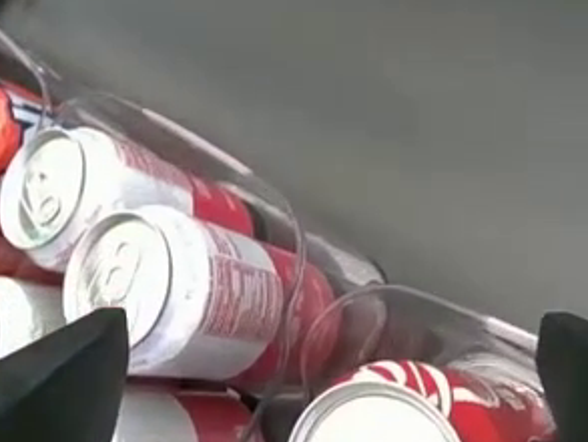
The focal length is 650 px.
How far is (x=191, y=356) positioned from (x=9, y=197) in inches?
4.59

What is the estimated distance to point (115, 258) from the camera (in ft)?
0.795

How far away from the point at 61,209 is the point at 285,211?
130 millimetres

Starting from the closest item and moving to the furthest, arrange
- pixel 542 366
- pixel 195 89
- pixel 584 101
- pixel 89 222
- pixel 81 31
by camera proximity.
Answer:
pixel 542 366 < pixel 89 222 < pixel 584 101 < pixel 195 89 < pixel 81 31

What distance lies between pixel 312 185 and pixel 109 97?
195 millimetres

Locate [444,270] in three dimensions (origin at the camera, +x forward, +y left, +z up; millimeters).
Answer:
(309, -71, -23)

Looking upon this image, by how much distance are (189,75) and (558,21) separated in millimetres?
231

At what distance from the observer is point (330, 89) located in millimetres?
369

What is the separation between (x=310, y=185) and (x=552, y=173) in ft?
0.413

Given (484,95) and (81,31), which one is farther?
(81,31)

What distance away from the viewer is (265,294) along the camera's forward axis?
26.3 centimetres

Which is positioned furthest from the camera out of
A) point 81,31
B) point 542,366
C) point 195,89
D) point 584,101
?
point 81,31

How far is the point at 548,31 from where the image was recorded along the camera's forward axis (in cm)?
31.0

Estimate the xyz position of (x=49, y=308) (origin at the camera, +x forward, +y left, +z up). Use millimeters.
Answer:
(291, 111, -39)

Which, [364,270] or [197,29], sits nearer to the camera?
[364,270]

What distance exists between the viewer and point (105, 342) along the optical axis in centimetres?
9.2

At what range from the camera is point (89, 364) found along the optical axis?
0.285ft

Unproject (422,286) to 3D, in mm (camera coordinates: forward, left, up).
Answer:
(312, -61, -31)

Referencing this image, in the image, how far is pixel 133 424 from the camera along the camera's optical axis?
252 mm

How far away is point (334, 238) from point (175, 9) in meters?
0.222

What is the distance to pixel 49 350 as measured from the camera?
0.084 m

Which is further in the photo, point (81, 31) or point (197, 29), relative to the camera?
point (81, 31)

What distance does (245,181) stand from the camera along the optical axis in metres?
0.383
